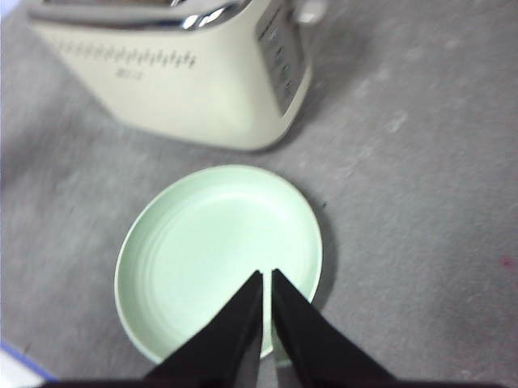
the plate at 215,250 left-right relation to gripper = left
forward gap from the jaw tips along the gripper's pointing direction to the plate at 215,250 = 0.214 metres
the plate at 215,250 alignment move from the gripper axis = left 0.050 metres; down 0.113 metres
